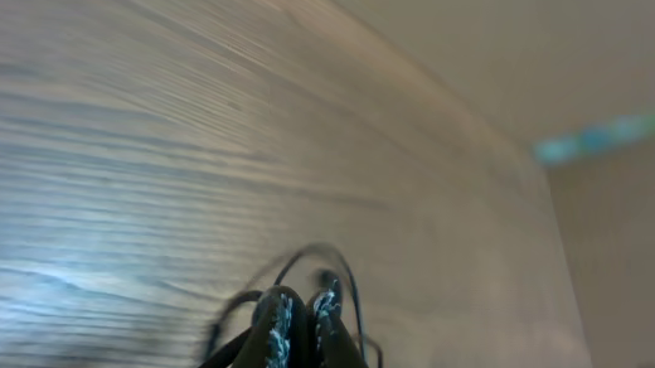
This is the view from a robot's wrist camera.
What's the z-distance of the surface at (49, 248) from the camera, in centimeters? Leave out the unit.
22.9
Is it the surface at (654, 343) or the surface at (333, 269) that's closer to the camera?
surface at (333, 269)
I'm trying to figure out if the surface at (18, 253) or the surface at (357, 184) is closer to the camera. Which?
surface at (18, 253)
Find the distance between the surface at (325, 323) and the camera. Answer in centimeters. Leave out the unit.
8.1
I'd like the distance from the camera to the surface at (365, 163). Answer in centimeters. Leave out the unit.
47.2
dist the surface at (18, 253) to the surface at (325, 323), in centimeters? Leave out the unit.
22.0
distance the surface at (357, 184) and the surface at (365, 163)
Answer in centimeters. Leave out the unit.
3.6
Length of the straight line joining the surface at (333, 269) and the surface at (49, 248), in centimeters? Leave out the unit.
23.3
